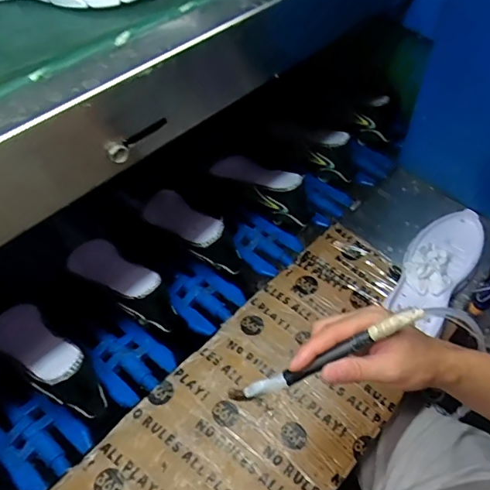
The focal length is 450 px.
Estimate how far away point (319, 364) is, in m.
0.39
